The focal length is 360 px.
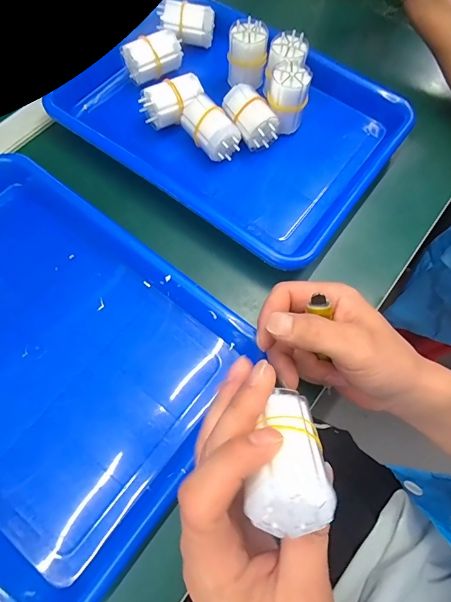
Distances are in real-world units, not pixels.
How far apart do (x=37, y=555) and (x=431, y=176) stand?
51.2 cm

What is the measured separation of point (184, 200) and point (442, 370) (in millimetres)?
253

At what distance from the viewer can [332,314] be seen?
251mm

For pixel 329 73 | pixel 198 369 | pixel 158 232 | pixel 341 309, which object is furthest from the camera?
pixel 329 73

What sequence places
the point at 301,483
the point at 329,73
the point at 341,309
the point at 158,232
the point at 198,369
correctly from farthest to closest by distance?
the point at 329,73, the point at 158,232, the point at 198,369, the point at 341,309, the point at 301,483

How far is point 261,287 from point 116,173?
0.20 metres

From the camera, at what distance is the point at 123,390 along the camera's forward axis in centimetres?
30.2

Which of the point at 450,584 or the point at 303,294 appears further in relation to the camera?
the point at 450,584

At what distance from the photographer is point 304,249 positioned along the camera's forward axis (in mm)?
338

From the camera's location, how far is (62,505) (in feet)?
0.88

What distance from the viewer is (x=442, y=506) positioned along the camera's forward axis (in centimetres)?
38.2

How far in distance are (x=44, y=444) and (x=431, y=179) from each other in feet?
1.53

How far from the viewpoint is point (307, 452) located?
164 millimetres

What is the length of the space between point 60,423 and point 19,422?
0.103 feet

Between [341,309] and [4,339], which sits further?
[4,339]

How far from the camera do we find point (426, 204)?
396mm

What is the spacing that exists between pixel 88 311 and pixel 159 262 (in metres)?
0.08

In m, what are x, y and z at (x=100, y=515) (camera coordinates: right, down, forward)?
(-0.092, 0.158, 0.268)

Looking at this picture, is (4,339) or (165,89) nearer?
(4,339)

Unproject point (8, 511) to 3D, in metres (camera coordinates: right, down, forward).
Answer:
(-0.160, 0.155, 0.267)

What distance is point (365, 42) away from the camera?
553 millimetres

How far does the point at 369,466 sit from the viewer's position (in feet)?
1.50

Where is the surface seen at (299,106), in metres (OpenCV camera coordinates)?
(0.075, -0.196, 0.368)
